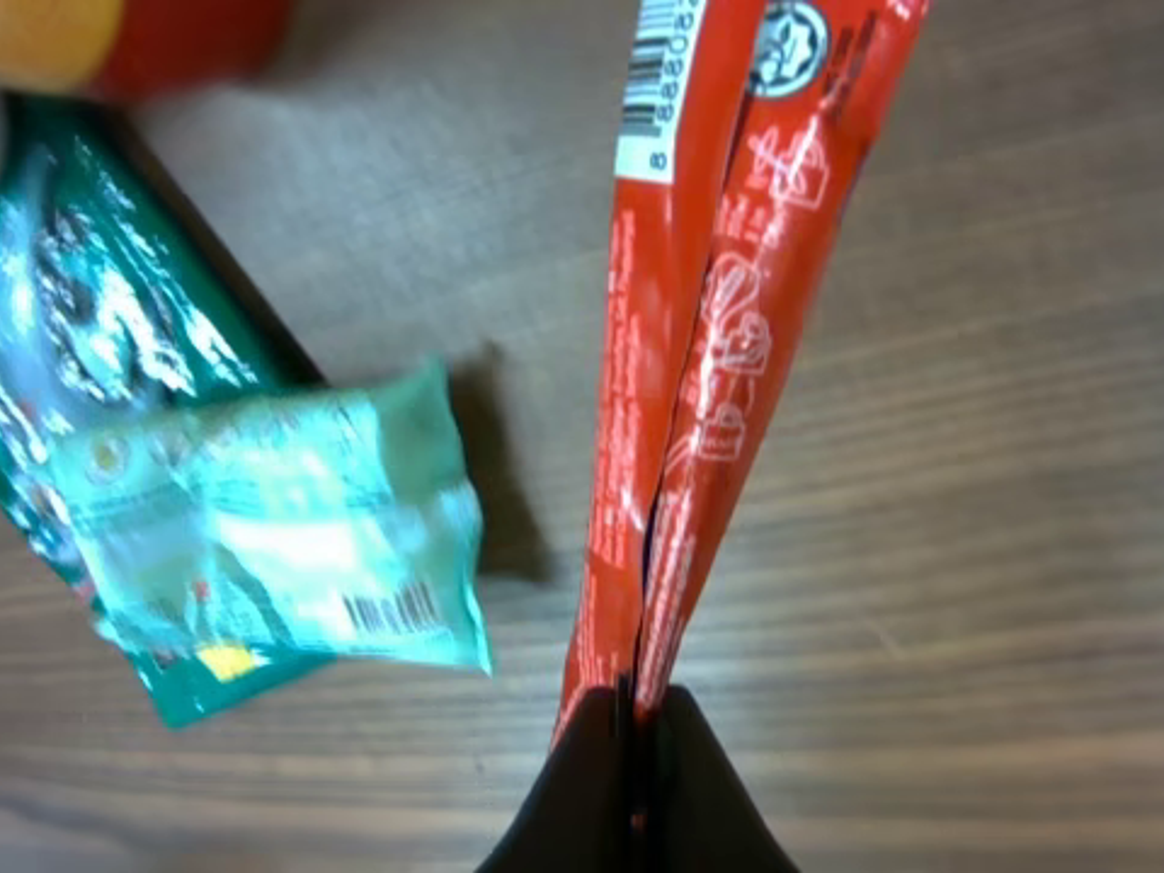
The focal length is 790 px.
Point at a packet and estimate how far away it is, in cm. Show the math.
Pixel: (272, 512)
Opposite edges: (96, 584), (477, 513)
Size in pixels = √((477 − 96)² + (584 − 513)²) = 388 px
True size ≈ 10.2 cm
Distance = focal length × true size ÷ size in pixels = 790 × 10.2 ÷ 388 = 20.8 cm
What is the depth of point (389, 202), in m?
0.20
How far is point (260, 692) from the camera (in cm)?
26.8
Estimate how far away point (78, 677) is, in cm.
31.9
